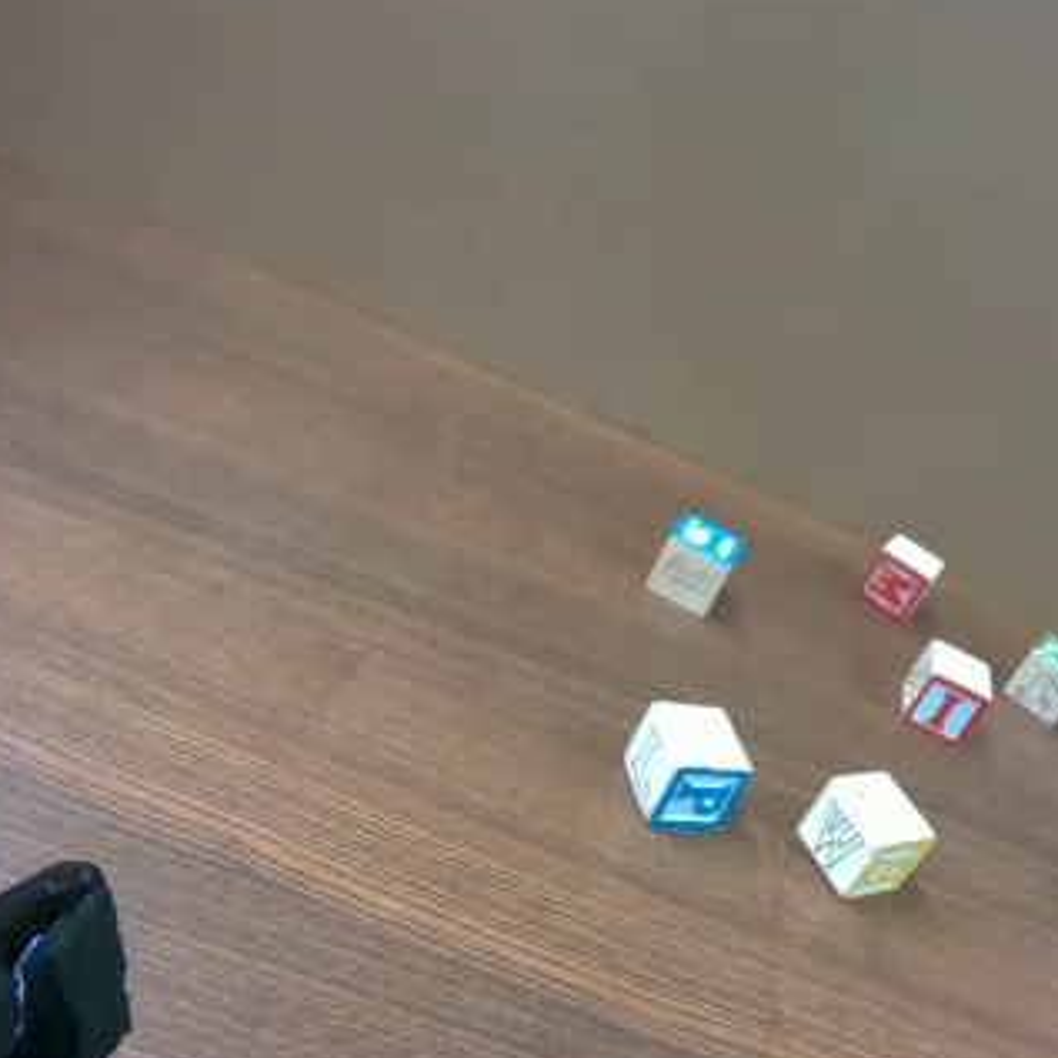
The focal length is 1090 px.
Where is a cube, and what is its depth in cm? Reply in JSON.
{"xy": [862, 829], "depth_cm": 36.7}
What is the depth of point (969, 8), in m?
0.51
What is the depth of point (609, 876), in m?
0.34
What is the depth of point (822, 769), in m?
0.44
